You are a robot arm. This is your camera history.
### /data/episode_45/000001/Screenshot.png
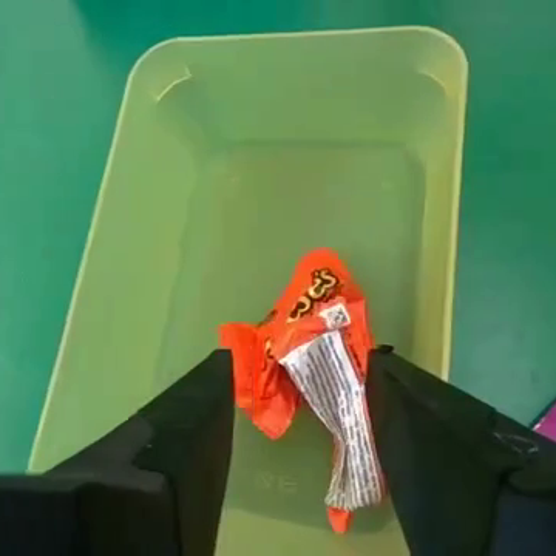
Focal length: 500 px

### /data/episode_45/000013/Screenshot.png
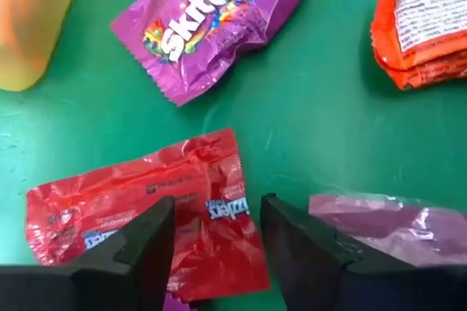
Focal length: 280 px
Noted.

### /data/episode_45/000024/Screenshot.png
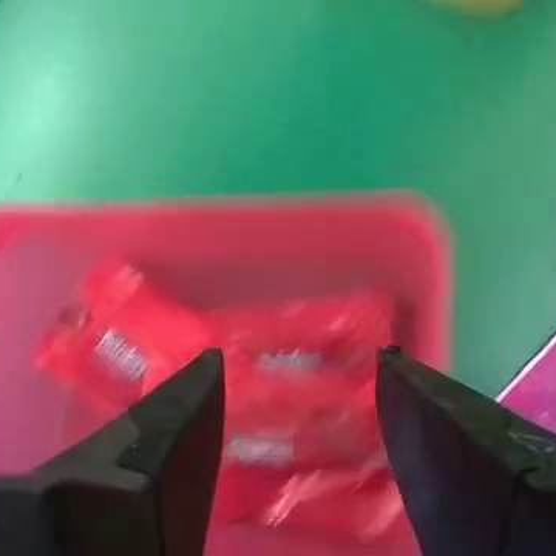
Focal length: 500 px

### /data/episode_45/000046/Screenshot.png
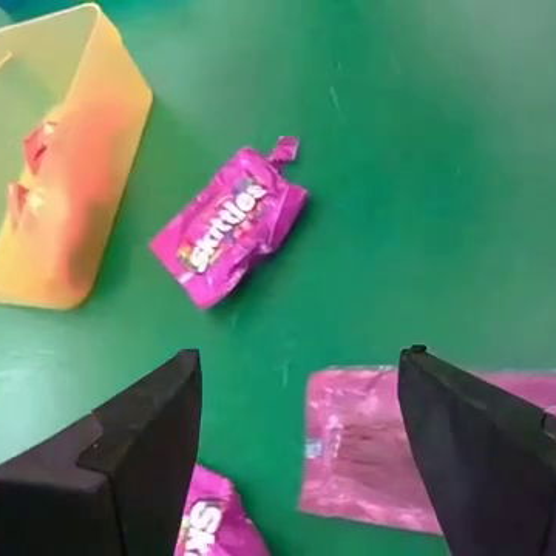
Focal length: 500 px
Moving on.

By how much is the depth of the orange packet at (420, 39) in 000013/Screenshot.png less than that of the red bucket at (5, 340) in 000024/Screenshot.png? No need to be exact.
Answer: 12 centimeters
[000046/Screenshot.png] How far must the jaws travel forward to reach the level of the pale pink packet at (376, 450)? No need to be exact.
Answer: 7 centimeters
